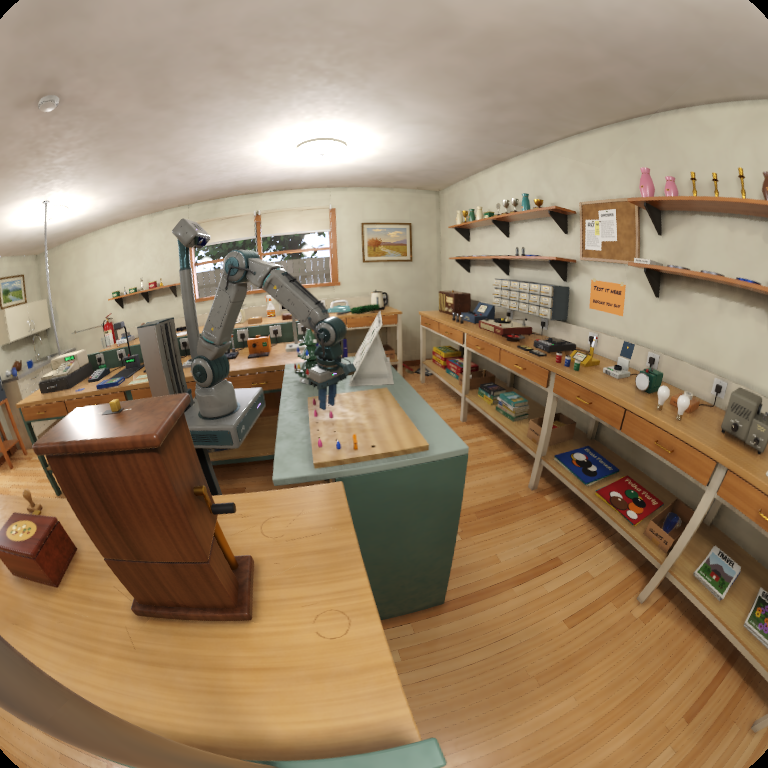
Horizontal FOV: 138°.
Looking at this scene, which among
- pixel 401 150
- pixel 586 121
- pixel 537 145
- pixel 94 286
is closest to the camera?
pixel 586 121

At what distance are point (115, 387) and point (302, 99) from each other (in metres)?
2.05

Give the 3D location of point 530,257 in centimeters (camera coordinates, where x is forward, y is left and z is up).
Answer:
(207.3, -108.7, 93.9)

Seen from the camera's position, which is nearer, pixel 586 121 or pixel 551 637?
pixel 551 637

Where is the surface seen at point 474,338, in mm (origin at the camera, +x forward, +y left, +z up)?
(2424, -710, 357)

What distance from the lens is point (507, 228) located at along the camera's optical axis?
2528 mm

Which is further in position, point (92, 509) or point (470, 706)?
point (470, 706)

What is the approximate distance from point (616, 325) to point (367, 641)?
6.924 ft

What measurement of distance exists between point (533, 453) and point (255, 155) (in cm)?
309.6

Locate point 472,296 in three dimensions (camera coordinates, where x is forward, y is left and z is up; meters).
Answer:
(3.420, -0.998, 0.987)

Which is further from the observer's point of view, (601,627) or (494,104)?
(494,104)

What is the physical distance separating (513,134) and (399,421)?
89.10 inches

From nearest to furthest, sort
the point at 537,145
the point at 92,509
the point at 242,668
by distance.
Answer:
1. the point at 92,509
2. the point at 242,668
3. the point at 537,145

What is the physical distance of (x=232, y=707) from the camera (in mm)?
242

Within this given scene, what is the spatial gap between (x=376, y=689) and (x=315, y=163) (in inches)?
131.81

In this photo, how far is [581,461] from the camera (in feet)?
5.41

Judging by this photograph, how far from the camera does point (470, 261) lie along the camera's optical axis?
3.33m

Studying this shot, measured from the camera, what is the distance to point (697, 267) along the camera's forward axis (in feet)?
3.25

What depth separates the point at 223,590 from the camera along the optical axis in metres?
0.37

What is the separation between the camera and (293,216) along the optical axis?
3.38 m

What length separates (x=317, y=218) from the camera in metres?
3.46

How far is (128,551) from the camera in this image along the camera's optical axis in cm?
31.2

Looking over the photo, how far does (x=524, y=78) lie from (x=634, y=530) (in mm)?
2309
